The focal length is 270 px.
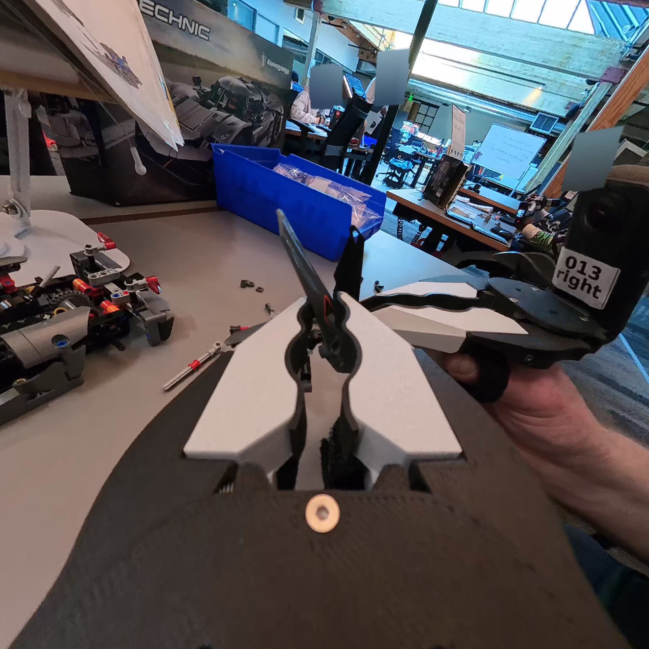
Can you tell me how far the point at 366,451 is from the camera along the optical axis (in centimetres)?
7.0

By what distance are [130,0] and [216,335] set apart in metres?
0.399

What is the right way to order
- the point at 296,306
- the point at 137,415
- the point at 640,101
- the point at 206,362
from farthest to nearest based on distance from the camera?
the point at 640,101
the point at 206,362
the point at 137,415
the point at 296,306

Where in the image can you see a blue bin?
[282, 203]

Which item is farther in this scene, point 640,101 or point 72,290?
point 640,101

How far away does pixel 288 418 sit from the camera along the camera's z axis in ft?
0.232

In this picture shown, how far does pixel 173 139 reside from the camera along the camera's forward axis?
1.000ft

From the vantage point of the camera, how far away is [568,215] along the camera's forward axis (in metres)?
1.527

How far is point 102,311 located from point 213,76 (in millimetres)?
438

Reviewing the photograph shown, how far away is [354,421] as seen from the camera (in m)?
0.070

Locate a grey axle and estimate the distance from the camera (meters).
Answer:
(193, 365), 0.231 meters

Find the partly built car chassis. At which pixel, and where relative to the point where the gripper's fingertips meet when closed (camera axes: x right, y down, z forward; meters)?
(70, 316), offset (-0.174, 0.010, 0.035)

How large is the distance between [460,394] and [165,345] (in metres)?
0.251

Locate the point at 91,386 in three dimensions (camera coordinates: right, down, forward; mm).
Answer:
(-172, 46, 201)

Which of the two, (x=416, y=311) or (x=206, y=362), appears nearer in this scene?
(x=416, y=311)

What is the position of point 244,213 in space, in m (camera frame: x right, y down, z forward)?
(-0.150, -0.209, 0.514)

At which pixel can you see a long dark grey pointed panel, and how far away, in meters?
(304, 270), 0.118 meters

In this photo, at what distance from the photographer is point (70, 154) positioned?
0.377 m

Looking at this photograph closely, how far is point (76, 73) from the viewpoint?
9.25 inches

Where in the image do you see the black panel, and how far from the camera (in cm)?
(349, 261), 14.6 cm

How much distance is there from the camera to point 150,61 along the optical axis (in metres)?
0.314
